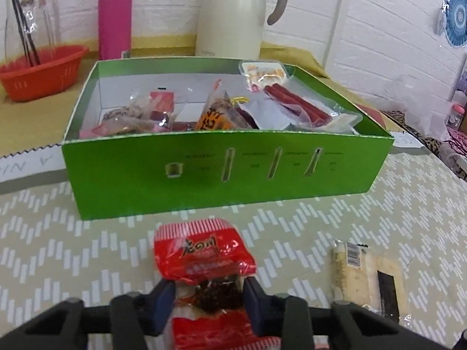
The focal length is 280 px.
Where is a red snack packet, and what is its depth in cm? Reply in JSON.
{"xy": [205, 258], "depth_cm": 15.2}
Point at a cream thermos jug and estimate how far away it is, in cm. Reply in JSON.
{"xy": [235, 12], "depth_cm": 40.3}
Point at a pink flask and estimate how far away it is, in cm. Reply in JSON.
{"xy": [115, 15], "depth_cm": 36.7}
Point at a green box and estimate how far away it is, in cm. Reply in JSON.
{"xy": [224, 176], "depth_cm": 20.0}
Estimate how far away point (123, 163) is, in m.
0.168
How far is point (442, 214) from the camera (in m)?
0.263
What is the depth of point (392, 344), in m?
0.059
